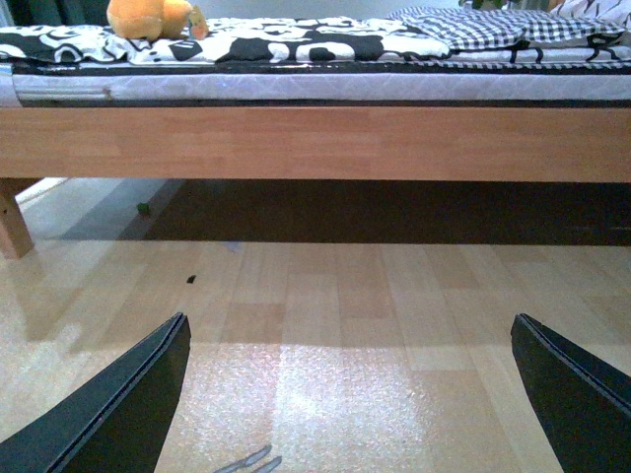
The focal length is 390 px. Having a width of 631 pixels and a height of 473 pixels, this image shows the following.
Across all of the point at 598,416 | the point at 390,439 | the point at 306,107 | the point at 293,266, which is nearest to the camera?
the point at 598,416

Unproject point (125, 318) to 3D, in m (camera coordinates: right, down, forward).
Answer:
(-0.439, 0.182, 0.904)

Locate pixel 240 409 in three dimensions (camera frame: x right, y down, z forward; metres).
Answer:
(-0.134, 0.302, 0.696)

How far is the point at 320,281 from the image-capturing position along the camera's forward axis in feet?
3.356

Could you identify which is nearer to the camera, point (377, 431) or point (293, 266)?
point (377, 431)

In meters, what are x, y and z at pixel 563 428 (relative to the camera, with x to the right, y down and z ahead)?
(0.053, 0.040, 0.083)

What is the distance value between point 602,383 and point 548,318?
0.964 meters

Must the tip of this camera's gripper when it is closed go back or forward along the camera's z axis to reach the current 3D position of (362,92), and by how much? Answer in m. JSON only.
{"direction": "forward", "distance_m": 0.753}

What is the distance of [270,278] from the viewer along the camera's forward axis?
40.58 inches

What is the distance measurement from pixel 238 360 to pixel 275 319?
0.451 feet

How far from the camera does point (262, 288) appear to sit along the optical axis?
996 mm

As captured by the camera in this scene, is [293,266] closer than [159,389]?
No

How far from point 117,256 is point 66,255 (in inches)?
6.00

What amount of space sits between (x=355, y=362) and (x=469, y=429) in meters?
0.239

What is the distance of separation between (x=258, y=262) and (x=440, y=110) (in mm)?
600

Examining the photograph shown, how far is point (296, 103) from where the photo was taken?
2.834 ft

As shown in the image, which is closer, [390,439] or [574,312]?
[390,439]

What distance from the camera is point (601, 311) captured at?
90.7 cm

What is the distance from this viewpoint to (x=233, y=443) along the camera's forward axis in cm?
63.4

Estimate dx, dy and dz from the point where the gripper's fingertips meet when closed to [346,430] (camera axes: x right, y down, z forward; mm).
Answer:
(45, 298, 559)

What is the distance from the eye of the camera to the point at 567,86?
33.25 inches

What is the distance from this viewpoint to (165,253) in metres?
1.130

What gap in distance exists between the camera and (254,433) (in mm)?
653

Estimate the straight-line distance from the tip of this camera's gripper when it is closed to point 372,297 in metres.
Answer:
0.886

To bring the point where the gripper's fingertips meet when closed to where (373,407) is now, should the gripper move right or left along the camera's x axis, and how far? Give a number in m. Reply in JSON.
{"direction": "right", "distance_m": 0.096}

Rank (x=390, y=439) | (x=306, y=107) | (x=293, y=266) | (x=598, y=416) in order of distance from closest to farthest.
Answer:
(x=598, y=416)
(x=390, y=439)
(x=306, y=107)
(x=293, y=266)

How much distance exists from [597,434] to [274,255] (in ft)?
3.471
